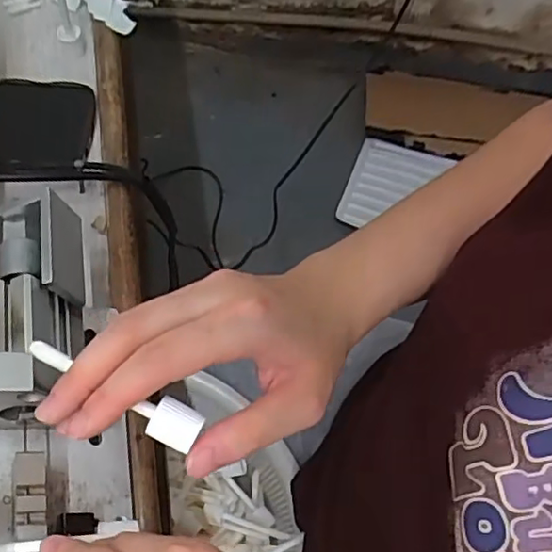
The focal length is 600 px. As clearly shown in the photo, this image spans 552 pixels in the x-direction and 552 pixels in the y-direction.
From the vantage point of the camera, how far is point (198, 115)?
1.550 meters

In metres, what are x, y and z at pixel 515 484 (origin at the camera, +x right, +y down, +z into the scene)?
(0.089, 0.083, 0.246)

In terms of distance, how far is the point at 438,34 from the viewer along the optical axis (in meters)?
1.576

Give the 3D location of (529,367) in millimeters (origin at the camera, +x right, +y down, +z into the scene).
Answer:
(91, 38, 250)

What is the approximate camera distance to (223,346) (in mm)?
238

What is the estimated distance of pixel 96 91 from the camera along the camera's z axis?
0.502 meters

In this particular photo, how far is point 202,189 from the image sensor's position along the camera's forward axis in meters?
1.459

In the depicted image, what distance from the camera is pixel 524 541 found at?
23.7 centimetres

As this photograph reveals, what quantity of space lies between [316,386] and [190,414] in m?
0.055

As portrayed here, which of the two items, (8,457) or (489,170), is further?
(489,170)

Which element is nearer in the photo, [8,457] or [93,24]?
[8,457]

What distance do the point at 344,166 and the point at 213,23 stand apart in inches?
20.19

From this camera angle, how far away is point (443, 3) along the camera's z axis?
151.6 cm

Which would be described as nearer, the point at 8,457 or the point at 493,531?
the point at 493,531

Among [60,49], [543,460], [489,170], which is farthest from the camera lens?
[60,49]

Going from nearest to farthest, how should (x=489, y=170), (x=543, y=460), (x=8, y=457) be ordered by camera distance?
(x=543, y=460) → (x=8, y=457) → (x=489, y=170)

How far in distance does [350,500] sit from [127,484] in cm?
14.0

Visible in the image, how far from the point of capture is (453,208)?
350 mm

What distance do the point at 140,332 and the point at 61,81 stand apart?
0.333 meters

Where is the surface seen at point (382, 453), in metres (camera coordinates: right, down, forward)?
(0.060, 0.107, 0.362)

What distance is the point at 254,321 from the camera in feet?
0.797

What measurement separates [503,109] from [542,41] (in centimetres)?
15.4

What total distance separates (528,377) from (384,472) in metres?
0.136
